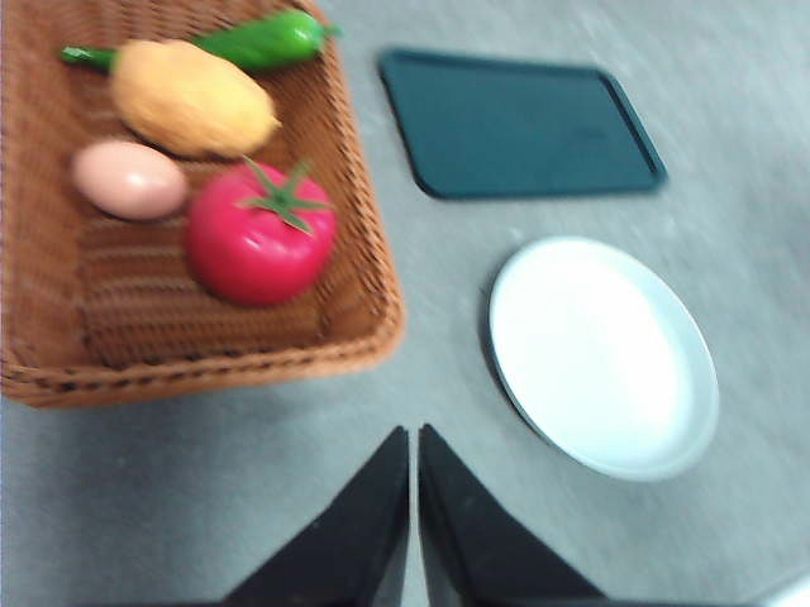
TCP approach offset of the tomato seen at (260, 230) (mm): 184
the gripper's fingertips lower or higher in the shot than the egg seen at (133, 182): lower
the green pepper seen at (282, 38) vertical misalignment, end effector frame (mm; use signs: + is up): +102
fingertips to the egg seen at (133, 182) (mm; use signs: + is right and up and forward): (-157, +22, +220)
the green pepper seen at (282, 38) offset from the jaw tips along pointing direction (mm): 312
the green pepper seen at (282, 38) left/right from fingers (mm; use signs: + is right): -88
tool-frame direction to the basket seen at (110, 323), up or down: down
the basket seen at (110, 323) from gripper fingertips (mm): 258
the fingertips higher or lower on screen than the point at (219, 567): higher
